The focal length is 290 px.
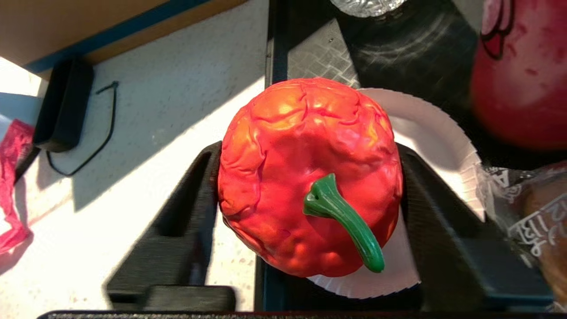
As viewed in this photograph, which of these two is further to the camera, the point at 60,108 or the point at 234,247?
the point at 60,108

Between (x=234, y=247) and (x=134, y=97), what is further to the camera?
(x=134, y=97)

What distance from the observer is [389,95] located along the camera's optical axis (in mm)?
173

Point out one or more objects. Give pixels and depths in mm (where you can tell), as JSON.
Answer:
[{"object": "white paper plate", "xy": [442, 145]}, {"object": "bench", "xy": [146, 114], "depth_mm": 263}]

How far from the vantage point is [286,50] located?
0.722 ft

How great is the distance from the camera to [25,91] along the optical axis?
0.35m

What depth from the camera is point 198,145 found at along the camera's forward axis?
0.23 meters

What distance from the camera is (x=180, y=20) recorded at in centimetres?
28.2

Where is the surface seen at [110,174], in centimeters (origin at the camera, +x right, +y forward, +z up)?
(-15.3, 25.2, -1.3)

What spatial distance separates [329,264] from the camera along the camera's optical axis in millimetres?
91

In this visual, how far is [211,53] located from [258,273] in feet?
0.64

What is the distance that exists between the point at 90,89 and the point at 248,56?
18.5cm

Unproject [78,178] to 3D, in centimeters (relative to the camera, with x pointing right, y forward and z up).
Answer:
(-19.1, 26.5, -1.8)

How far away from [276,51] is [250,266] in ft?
0.51

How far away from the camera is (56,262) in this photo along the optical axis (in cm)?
24.0

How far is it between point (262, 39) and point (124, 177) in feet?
0.55

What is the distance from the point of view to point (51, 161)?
28.7 cm
